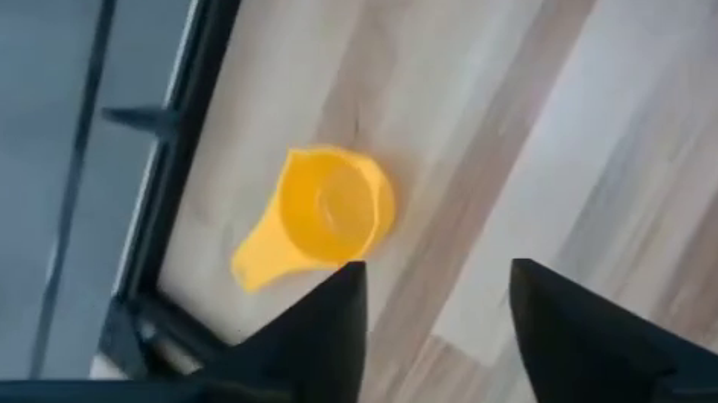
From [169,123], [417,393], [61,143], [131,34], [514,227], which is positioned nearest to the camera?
[514,227]

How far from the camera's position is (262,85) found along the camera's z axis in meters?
0.364

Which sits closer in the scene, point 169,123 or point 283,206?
point 283,206

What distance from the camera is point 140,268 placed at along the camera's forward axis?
0.414 meters

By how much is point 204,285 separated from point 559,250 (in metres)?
0.272

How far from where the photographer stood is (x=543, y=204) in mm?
273

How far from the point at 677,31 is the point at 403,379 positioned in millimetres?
255

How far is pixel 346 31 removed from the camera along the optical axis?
12.95 inches

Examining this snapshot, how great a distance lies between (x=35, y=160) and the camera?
1.613m

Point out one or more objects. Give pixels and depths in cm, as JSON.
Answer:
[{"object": "yellow cup", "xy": [326, 210], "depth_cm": 31.9}]

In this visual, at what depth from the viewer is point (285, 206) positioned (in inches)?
12.17

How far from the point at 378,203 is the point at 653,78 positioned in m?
0.160

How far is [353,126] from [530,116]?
0.376 feet

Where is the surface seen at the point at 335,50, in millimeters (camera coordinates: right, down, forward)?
(-15, -102, 333)

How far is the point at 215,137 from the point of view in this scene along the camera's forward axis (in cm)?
38.8

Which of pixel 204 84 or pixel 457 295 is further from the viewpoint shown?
pixel 204 84

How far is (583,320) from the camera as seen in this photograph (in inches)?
2.89

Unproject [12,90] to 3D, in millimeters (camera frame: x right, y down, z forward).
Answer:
(-1116, -359, 1649)
